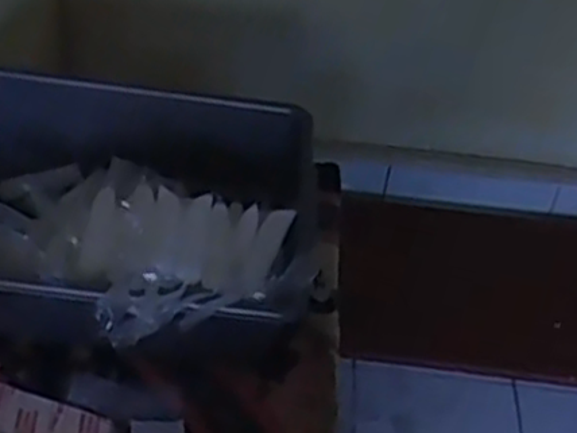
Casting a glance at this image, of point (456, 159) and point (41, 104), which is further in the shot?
point (456, 159)

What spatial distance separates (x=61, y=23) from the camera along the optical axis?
1.614 meters

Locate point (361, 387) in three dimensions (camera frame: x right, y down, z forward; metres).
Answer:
(0.126, 0.294, 1.617)

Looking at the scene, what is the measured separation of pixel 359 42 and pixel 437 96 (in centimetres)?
15.7

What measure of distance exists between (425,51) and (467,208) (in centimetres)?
35.8

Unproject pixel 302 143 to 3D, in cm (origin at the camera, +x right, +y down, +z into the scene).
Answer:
(1.6, -8.0, 103.3)

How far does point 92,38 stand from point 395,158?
584 mm

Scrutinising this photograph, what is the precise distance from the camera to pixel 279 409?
2.955 ft

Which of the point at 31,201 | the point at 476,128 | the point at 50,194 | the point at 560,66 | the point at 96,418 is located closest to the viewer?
the point at 96,418

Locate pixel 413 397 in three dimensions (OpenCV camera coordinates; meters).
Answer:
(0.214, 0.311, 1.625)

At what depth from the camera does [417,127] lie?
159.6 centimetres

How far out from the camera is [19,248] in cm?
84.8

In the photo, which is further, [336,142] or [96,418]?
[336,142]

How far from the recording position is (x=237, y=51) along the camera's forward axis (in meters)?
1.606

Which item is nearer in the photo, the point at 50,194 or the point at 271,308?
the point at 271,308

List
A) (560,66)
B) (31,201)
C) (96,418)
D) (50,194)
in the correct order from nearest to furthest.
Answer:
(96,418) < (31,201) < (50,194) < (560,66)

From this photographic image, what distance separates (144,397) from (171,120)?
1.030 feet

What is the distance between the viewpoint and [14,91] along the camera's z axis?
986 millimetres

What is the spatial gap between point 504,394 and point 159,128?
2.932 feet

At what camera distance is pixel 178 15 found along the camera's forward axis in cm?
156.5

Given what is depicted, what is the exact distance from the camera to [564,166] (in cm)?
160.9

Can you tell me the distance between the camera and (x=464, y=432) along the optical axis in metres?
1.618

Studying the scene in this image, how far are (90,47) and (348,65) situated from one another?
19.06 inches
